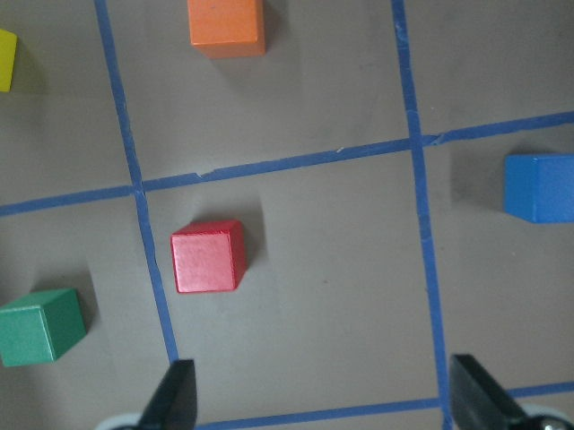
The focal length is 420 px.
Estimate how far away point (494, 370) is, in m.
0.38
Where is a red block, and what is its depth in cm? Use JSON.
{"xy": [208, 250], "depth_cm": 32.7}
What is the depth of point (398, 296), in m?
0.37
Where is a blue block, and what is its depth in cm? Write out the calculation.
Location: (539, 188)
Edge pixels: (539, 154), (539, 222)
Apparent size = 222 − 154 = 68 px
True size ≈ 5.0 cm
Distance from the camera = focal length × true size ÷ apparent size = 420 × 5.0 ÷ 68 = 30.9 cm
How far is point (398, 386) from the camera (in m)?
0.39
